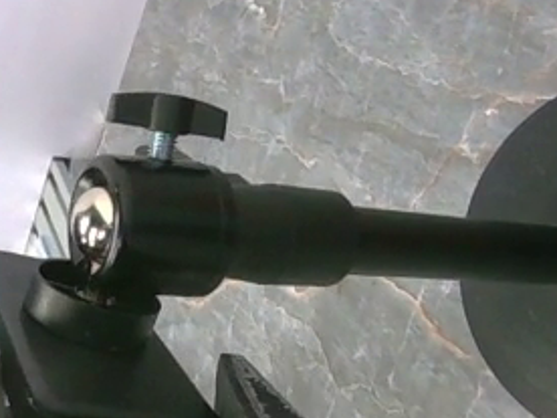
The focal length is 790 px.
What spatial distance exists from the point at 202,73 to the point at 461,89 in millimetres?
197

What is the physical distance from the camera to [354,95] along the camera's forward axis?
1.198 feet

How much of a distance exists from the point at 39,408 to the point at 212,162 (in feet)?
1.12

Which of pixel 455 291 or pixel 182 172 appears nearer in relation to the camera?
pixel 182 172

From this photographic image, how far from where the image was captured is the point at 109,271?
14.5 cm

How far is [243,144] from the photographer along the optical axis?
0.43m

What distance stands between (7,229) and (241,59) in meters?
0.36

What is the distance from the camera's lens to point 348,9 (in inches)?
14.68

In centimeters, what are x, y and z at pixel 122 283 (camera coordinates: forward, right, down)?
(14.7, -3.0, 1.4)

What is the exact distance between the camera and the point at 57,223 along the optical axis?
651 millimetres

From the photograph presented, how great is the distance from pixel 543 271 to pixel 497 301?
52mm

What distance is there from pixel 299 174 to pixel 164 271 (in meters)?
0.25

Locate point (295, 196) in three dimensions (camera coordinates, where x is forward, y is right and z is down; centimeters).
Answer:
(17.1, 0.3, -0.2)

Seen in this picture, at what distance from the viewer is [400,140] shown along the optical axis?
0.34 meters

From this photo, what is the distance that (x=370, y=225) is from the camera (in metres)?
0.18

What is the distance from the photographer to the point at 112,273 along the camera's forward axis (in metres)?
0.14

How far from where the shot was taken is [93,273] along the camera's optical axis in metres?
0.15

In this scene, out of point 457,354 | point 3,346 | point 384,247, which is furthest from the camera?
point 457,354

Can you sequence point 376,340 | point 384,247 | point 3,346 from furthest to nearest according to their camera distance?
point 376,340
point 384,247
point 3,346

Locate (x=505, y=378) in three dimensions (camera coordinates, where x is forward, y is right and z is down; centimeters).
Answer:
(27.2, 7.3, 5.6)

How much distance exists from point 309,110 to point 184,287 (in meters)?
0.24

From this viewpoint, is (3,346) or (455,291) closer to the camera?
(3,346)
